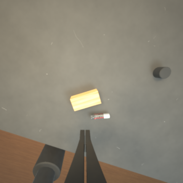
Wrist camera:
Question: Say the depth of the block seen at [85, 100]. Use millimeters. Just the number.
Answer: 219

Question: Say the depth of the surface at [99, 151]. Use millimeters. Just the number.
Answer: 295

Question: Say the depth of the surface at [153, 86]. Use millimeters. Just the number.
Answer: 254

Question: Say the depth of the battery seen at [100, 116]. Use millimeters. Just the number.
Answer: 246

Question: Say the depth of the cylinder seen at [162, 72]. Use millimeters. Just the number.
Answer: 223

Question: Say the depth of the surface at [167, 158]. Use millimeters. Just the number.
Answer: 328

